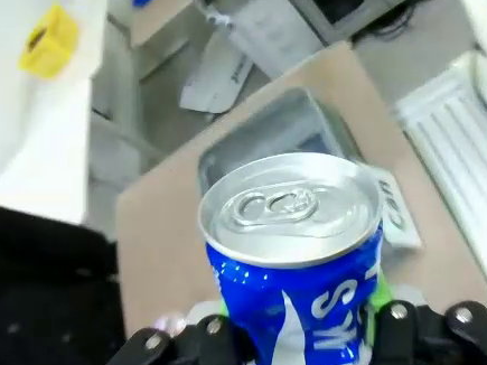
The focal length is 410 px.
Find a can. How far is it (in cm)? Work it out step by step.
Position in the image: (290, 224)
Endpoints: (217, 281), (376, 281)
Size in pixels = 376 - 217 = 159 px
Actual size ≈ 4.5 cm
Depth = focal length * actual size / size in pixels = 410 * 4.5 / 159 = 11.6 cm
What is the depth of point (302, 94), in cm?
59.7
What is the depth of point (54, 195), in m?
1.065
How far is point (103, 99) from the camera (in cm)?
226.8
